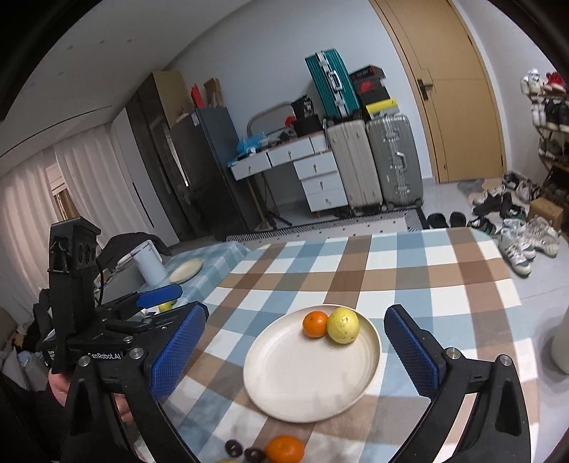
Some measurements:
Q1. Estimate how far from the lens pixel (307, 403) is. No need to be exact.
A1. 9in

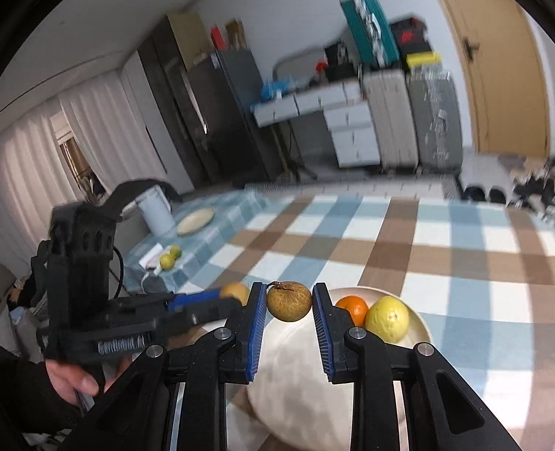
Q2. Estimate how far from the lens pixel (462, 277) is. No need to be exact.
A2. 9in

